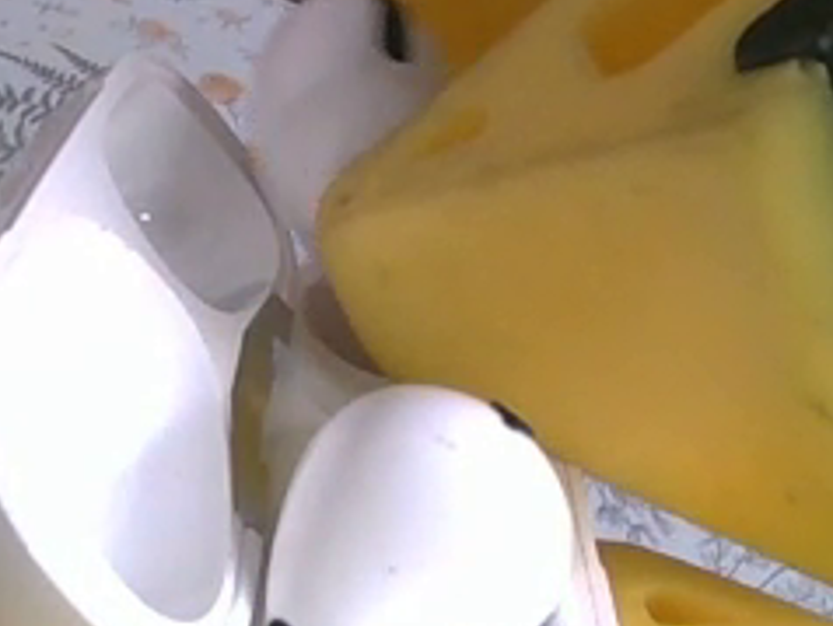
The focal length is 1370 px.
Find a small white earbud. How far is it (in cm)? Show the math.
Position in the image: (421, 547)
Edges: (271, 562), (568, 573)
Size in the image = √((568 − 271)² + (573 − 562)²) = 297 px
True size ≈ 1.5 cm
Distance = focal length × true size / size in the image = 1370 × 1.5 / 297 = 6.9 cm
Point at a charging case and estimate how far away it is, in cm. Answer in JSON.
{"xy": [50, 536], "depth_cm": 5.6}
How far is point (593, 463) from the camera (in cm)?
8.2
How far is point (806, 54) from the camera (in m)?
0.060
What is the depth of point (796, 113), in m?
0.060
